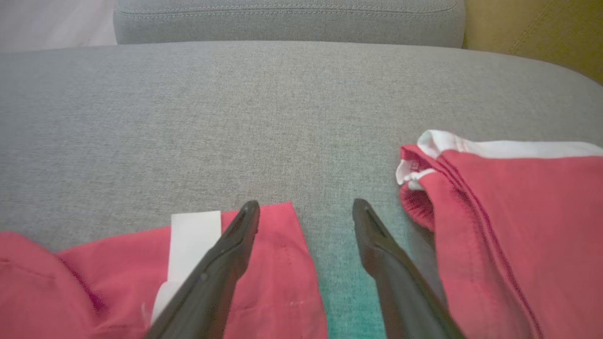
[request] The surface at (296, 305) or the surface at (465, 63): which one is farther away from the camera?
[A] the surface at (296, 305) [B] the surface at (465, 63)
[reply] [B]
[request] what is distance of the surface at (359, 25) to the camera
[A] 30.5cm [B] 45.5cm
[reply] [A]
[request] The surface at (305, 254): less than 20cm from camera?
[A] No [B] Yes
[reply] [B]
[request] For my depth test, please say which of the surface at (526, 129) and the surface at (89, 262) is the farther object.
[A] the surface at (89, 262) [B] the surface at (526, 129)
[reply] [B]
[request] For this image, determine the depth of the surface at (298, 66).
[A] 19.7cm [B] 39.2cm
[reply] [A]
